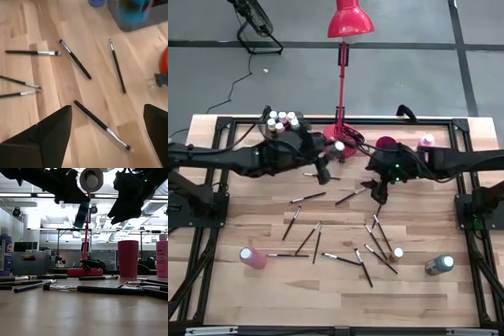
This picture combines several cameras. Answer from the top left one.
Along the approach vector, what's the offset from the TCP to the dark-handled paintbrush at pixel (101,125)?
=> Along the tool axis, the dark-handled paintbrush at pixel (101,125) sits beyond the tool tip by 12.8 cm.
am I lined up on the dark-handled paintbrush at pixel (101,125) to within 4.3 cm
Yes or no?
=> no
